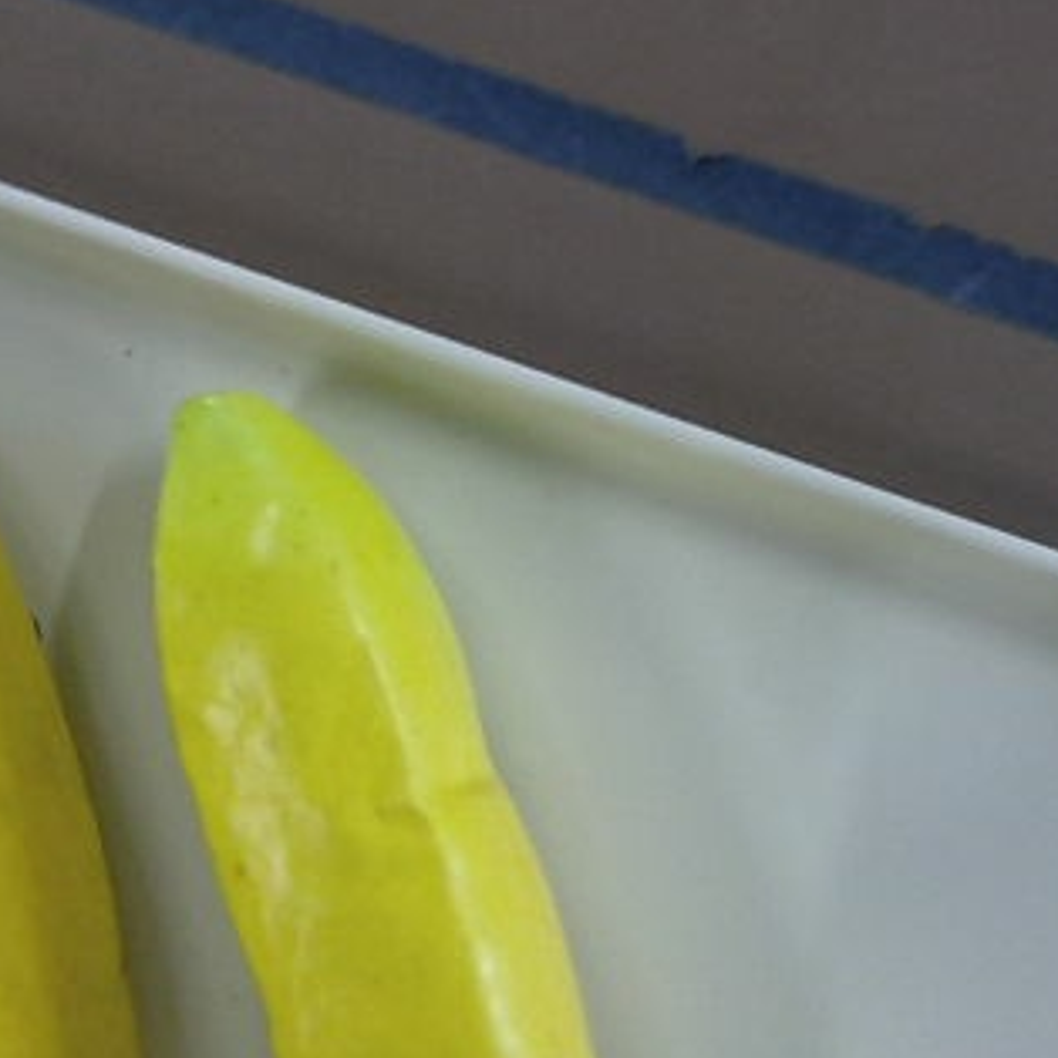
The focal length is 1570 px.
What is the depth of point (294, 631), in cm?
18.5
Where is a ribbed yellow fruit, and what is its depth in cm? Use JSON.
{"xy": [372, 850], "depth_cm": 17.9}
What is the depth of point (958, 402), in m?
0.21
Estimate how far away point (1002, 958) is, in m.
0.20
